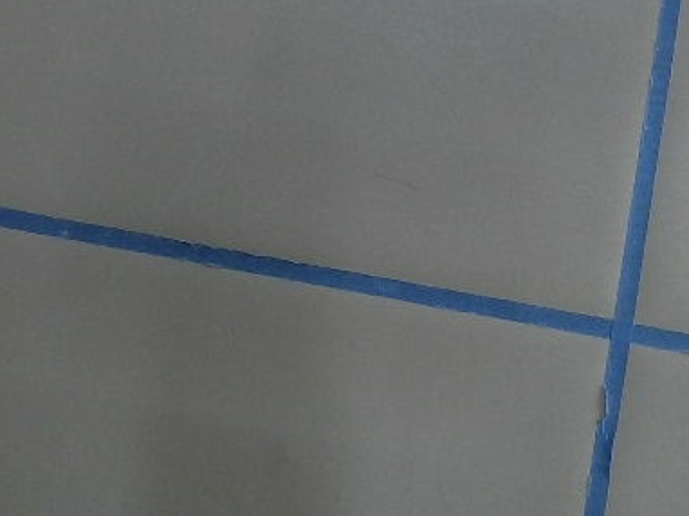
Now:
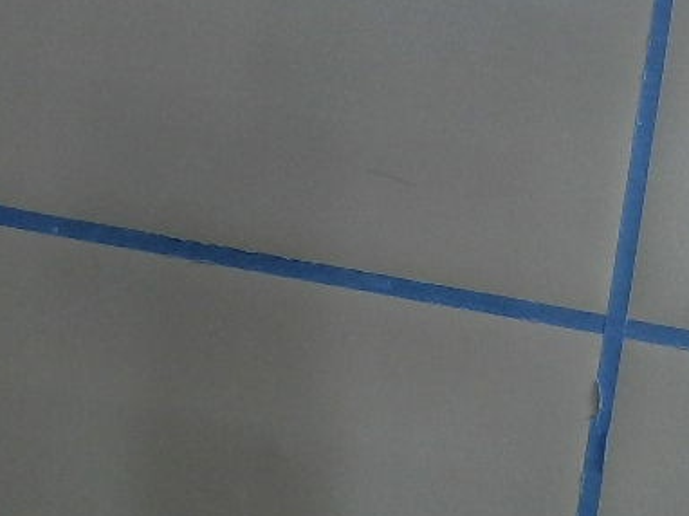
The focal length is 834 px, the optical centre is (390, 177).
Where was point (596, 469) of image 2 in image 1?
[602, 474]
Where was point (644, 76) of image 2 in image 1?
[651, 82]
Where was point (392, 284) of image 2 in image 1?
[399, 288]
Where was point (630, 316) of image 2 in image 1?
[637, 321]
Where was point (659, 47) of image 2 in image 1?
[666, 53]
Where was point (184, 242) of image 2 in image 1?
[193, 246]
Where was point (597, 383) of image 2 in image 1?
[604, 387]
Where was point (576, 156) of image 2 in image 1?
[583, 160]
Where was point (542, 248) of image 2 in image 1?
[548, 252]
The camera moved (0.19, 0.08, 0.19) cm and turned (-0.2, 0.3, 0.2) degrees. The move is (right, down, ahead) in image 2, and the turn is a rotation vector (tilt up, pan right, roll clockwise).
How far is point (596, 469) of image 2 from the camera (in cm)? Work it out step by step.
Same point in image 1: (602, 474)
Lens distortion: small
Without the rotation = (602, 474) rotated by (0.2, -0.3, -0.2) degrees = (598, 470)
Parallax in x = 598 - 596 = 2 px, too small to triangulate
Depth ≈ 41.4 cm
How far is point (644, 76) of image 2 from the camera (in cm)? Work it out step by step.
Same point in image 1: (651, 82)
Lens distortion: small
Without the rotation = (651, 82) rotated by (0.2, -0.3, -0.2) degrees = (646, 78)
Parallax in x = 646 - 644 = 2 px, too small to triangulate
Depth ≈ 44.0 cm
